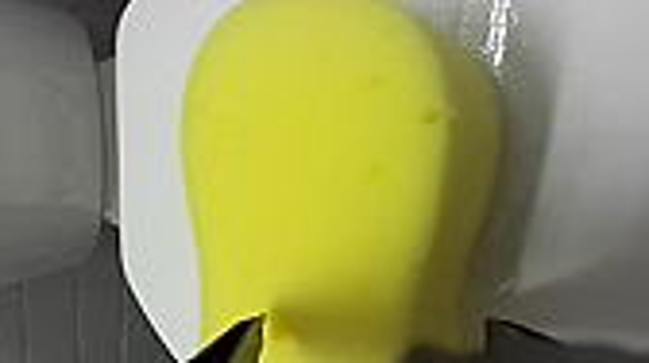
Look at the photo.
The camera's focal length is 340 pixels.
Judging by eye, point <121, 283> is 70 centimeters from the camera.
The distance from the camera to point <179, 299> comes out to 28 centimeters.
Point <21, 28> and point <75, 117> are 10 centimeters apart.
As for point <113, 291> and point <175, 314>, the farther away is point <113, 291>.
Measured point to point, point <90, 75> and point <179, 299> are 29 centimeters apart.
The distance from the camera to point <90, 75> comes out to 39 centimeters.
The real-world distance between point <175, 314> and point <113, 291> is approximately 51 centimeters.
Seen from the camera, point <21, 28> lies at a depth of 35 centimeters.
